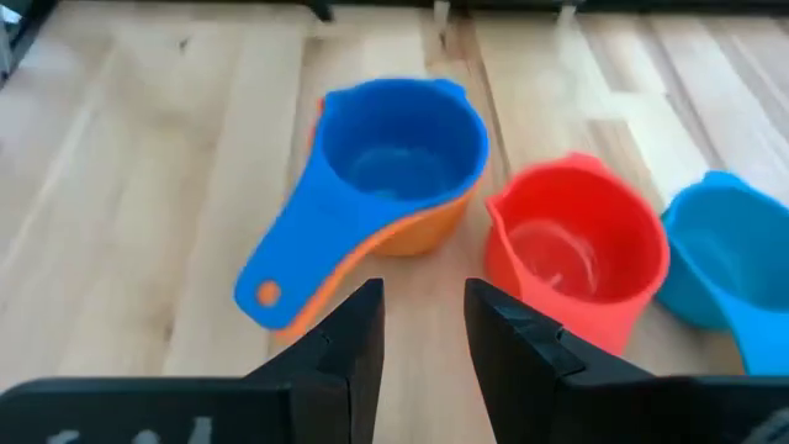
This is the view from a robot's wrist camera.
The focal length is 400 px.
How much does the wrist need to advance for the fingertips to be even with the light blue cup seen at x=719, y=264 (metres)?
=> approximately 0.097 m
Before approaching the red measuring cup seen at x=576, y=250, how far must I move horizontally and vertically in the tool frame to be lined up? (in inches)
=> 3.4 in to the right, 1.3 in down
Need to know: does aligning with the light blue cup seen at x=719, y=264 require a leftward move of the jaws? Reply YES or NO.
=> NO
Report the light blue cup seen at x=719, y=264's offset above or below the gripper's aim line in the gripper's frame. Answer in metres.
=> 0.040 m down
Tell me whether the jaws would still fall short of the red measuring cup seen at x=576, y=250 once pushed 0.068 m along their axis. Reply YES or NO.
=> YES
